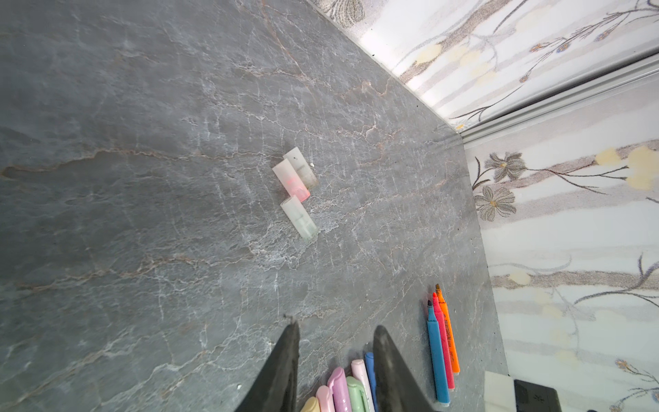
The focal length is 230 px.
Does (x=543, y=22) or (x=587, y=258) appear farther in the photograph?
(x=587, y=258)

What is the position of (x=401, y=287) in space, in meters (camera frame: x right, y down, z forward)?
(0.086, 0.100, 0.296)

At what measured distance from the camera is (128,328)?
11.6cm

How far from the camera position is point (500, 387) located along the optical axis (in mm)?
171

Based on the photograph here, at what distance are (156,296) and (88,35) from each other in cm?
13.9

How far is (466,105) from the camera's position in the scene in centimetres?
60.9

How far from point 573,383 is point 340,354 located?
72.1cm

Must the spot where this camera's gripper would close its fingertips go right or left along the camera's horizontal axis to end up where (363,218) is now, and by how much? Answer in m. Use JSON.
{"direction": "right", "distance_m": 0.034}

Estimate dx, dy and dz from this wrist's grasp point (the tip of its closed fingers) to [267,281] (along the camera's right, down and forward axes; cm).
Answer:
(-5.0, 0.3, 7.6)

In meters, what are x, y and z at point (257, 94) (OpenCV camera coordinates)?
(-0.066, -0.088, 0.198)

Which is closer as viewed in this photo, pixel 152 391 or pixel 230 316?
pixel 152 391

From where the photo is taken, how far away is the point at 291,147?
0.21 m

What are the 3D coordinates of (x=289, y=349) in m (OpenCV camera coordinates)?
(-0.015, 0.046, 0.078)

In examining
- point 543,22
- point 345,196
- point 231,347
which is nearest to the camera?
point 231,347

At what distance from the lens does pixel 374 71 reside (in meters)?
0.36

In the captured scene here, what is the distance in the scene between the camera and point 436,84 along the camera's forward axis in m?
0.51

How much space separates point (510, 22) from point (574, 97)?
334mm

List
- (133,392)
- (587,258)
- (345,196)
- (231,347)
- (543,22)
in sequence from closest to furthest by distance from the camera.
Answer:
(133,392), (231,347), (345,196), (543,22), (587,258)

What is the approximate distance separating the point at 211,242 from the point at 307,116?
0.15 meters

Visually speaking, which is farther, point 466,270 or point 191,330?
point 466,270

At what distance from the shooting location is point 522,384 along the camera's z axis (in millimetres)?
170

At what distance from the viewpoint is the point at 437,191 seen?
452 millimetres

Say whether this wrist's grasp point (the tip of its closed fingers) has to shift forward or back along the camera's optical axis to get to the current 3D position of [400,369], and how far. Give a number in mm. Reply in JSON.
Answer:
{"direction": "back", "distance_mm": 26}

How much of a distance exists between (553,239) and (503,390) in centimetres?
60.8

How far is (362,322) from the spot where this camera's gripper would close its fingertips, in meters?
0.16

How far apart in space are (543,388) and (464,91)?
1.838 feet

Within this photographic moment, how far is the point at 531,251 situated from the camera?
618mm
